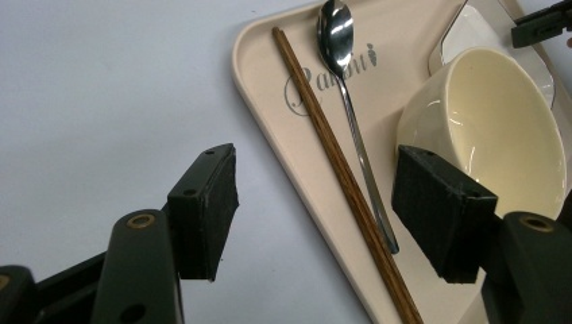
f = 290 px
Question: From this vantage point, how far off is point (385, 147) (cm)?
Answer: 22.4 cm

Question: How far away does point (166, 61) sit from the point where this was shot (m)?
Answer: 0.170 m

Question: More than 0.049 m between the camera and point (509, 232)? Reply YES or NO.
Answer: YES

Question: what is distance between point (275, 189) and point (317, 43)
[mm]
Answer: 114 mm

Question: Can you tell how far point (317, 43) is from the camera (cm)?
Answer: 21.6 cm

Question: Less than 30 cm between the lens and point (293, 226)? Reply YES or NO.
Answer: YES

